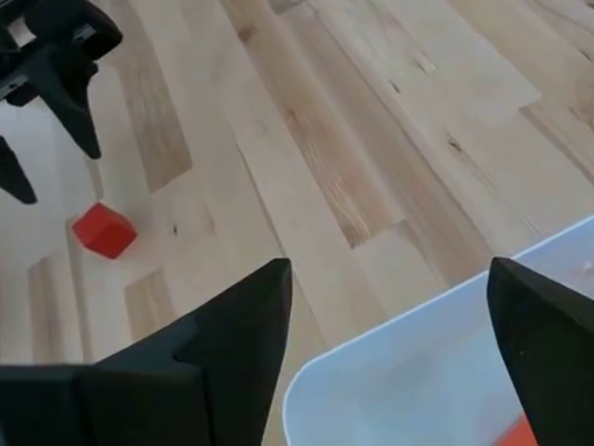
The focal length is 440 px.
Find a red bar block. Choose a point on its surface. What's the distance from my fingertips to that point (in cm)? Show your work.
Where the fingertips would meet: at (393, 279), depth ≈ 10.9 cm
Red bar block: at (104, 229), depth ≈ 34.9 cm
Forward = object depth − fingertip depth = 34.9 − 10.9 = 24.0 cm
Right of the fingertips ≈ -20.7 cm
Down from the fingertips ≈ 0.2 cm
Total distance = √(forward² + right² + down²) = √(24.0² + (-20.7)² + 0.2²) = 31.7 cm
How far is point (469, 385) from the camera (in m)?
0.25
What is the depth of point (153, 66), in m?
0.47
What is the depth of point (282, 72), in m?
0.41
